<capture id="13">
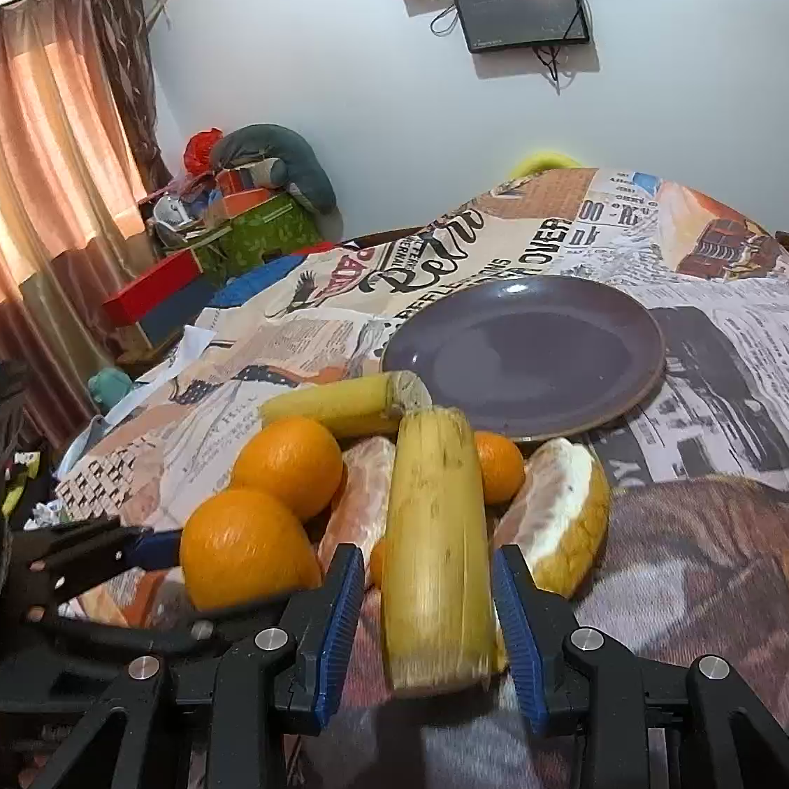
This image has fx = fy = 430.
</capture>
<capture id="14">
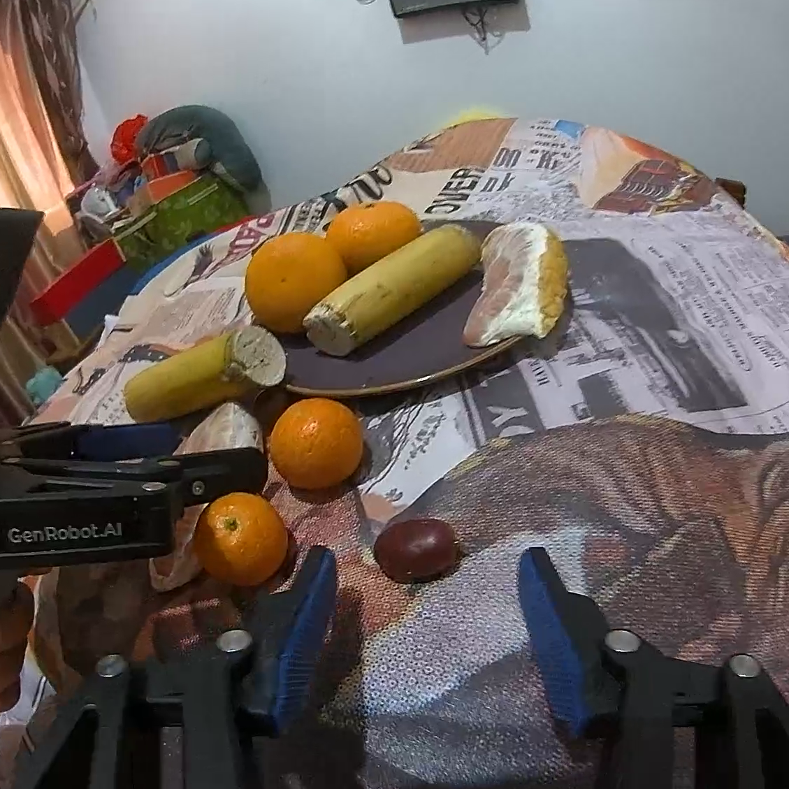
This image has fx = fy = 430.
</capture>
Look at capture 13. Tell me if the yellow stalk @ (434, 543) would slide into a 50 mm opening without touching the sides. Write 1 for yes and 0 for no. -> 1
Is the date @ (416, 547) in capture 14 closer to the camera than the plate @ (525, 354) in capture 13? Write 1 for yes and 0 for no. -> 1
